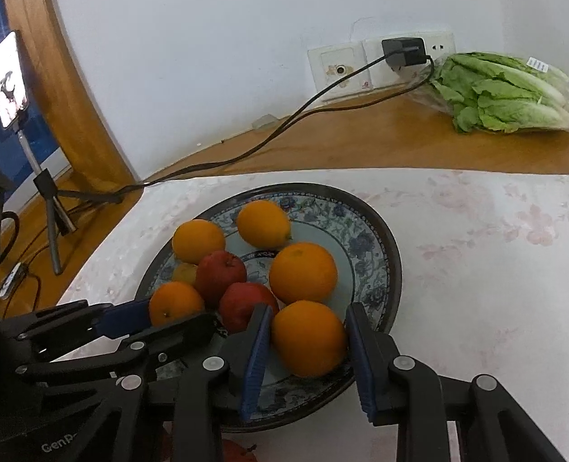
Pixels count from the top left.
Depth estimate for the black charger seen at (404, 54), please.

29.8 centimetres

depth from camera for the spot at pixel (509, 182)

16.5 centimetres

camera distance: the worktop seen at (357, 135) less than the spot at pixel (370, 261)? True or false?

false

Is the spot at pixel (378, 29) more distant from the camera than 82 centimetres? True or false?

false

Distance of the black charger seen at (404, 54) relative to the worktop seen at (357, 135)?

15.5 centimetres

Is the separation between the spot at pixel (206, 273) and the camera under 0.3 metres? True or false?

true

